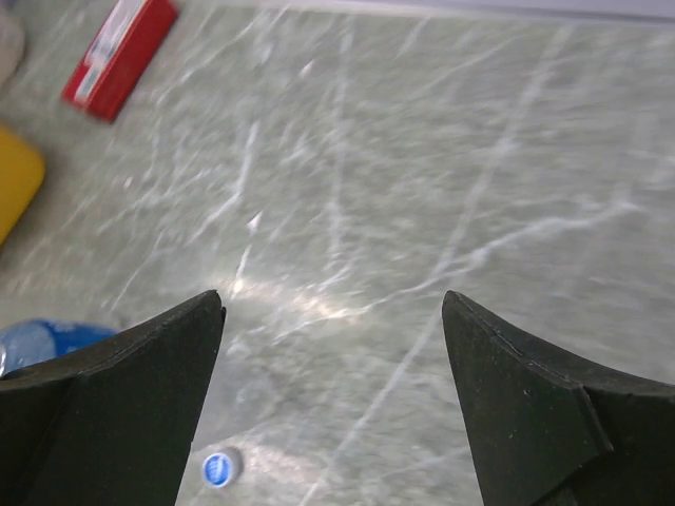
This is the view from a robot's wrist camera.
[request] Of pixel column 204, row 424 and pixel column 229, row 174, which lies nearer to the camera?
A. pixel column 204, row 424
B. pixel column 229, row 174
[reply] A. pixel column 204, row 424
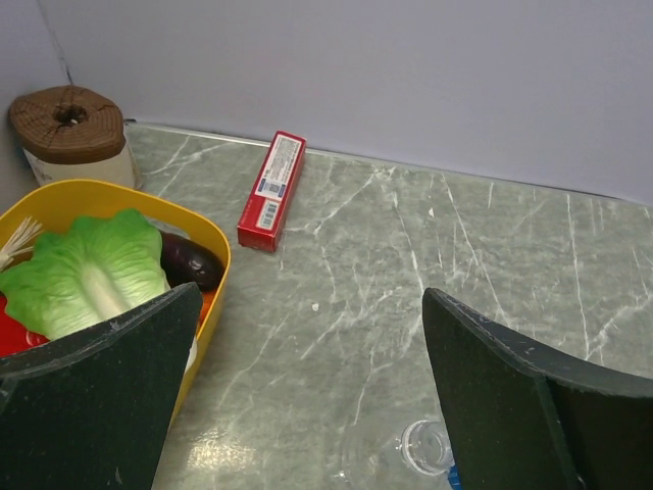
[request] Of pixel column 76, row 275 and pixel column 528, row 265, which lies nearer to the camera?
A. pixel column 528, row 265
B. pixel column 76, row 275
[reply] B. pixel column 76, row 275
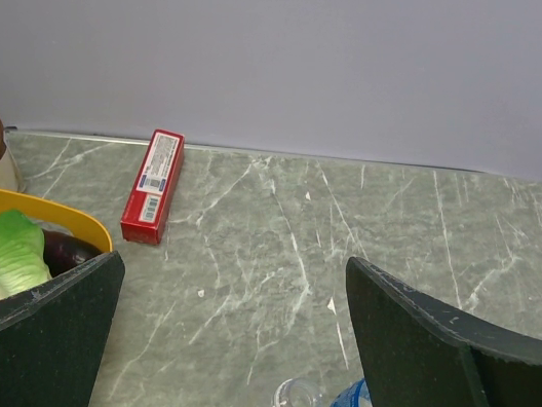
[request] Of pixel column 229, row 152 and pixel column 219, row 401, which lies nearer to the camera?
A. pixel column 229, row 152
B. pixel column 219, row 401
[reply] B. pixel column 219, row 401
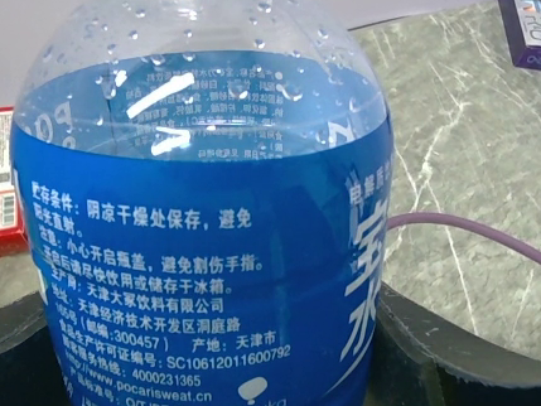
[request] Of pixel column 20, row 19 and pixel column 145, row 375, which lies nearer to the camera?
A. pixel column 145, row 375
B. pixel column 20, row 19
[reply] A. pixel column 145, row 375
